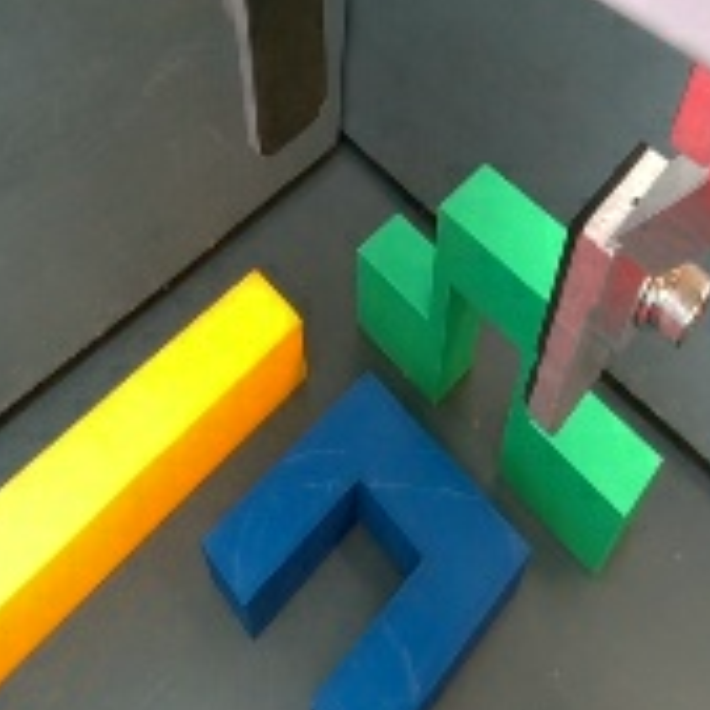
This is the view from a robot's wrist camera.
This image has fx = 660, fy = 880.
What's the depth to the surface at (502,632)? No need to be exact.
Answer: It's about 29 cm away.
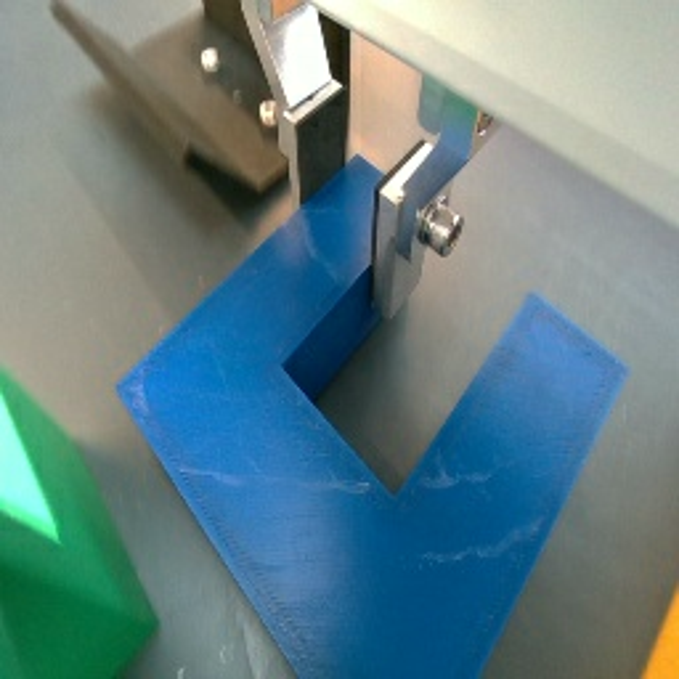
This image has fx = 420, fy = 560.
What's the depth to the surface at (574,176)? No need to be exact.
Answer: It's about 19 cm away.
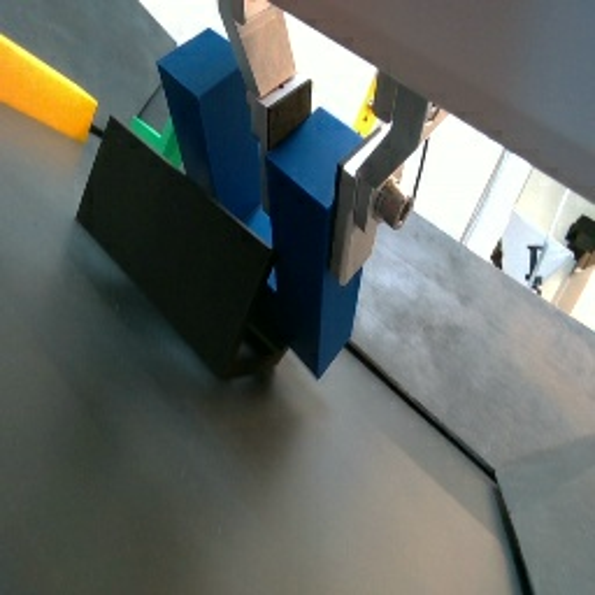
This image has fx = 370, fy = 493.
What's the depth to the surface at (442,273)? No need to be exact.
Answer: It's about 43 cm away.
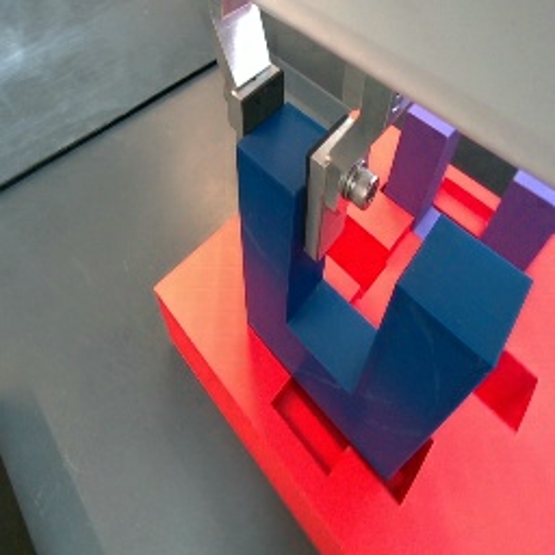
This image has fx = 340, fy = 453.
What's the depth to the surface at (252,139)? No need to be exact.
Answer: It's about 13 cm away.
